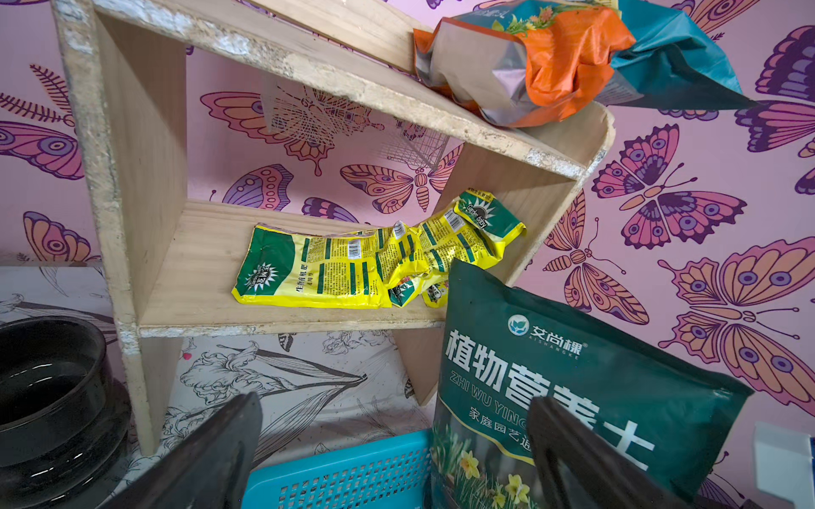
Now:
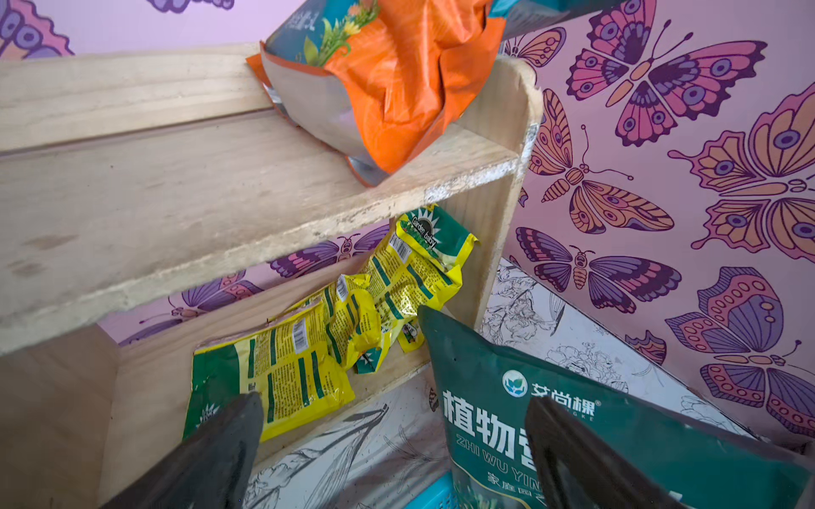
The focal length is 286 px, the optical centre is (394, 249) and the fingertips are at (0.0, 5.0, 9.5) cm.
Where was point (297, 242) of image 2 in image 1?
[454, 128]
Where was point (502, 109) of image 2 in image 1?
[583, 134]
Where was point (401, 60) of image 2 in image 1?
[556, 55]
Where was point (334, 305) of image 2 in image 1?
[387, 240]
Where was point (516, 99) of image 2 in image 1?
[598, 128]
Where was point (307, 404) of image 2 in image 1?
[353, 293]
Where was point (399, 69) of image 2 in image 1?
[552, 61]
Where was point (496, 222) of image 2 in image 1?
[546, 218]
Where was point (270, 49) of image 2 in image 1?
[458, 21]
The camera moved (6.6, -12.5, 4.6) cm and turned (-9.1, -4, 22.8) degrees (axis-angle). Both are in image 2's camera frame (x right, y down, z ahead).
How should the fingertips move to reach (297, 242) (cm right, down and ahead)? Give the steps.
In image 1: (454, 128)
Lens distortion: small
Corrected for the turn = (454, 128) rotated by (9.1, 4, -22.8) degrees = (414, 49)
Parallax in y = 49 - 242 = -193 px
Pixels from centre = 49 - 249 = -200 px
Depth = (focal length * move down - pixels from centre * move ahead) / parallax = (286 * (-12.5) - (-200) * 4.6) / (-193) = (-3575 - (-920)) / (-193) = -2655 / (-193) = 13.8 cm
Right of the camera = (x - centre x) * depth / focal length = (297 - 394) * 13.8 / 286 = -4.7 cm
Down from the camera = (y - centre y) * depth / focal length = (242 - 249) * 13.8 / 286 = -0.3 cm
Offset = (right, down, depth) - fingertips = (-4.7, -0.3, 13.8) - (0.0, 5.0, 9.5) = (-4.7, -5.3, 4.3) cm
Between the fingers? no
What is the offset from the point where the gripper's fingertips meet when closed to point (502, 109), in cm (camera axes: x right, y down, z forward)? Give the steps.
In image 1: (583, 134)
Lens distortion: small
Corrected for the turn = (583, 134) rotated by (9.1, 4, -22.8) degrees = (555, -11)
Parallax in y = -11 - 109 = -120 px
Pixels from centre = -11 - 249 = -260 px
Depth = (focal length * move down - pixels from centre * move ahead) / parallax = (286 * (-12.5) - (-260) * 4.6) / (-120) = (-3575 - (-1196)) / (-120) = -2379 / (-120) = 19.8 cm
Right of the camera ≈ 7.5 cm
Down from the camera ≈ -9.1 cm
Offset = (right, down, depth) - fingertips = (7.5, -9.1, 19.8) - (0.0, 5.0, 9.5) = (7.5, -14.1, 10.3) cm
Between the fingers? no
